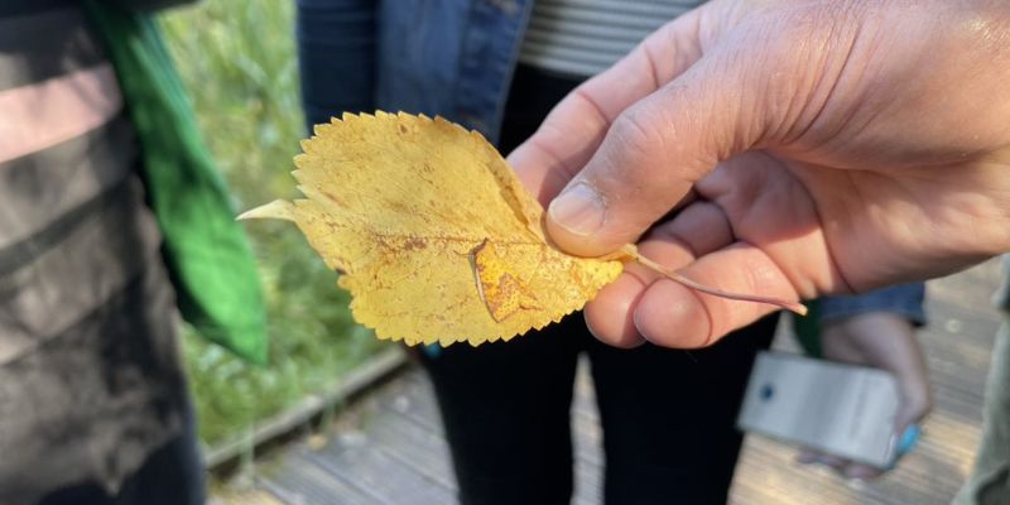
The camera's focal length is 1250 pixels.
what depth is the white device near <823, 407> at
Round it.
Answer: 41 inches
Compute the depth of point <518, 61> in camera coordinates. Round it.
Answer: 41 inches
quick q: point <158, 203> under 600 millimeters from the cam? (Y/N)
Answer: N
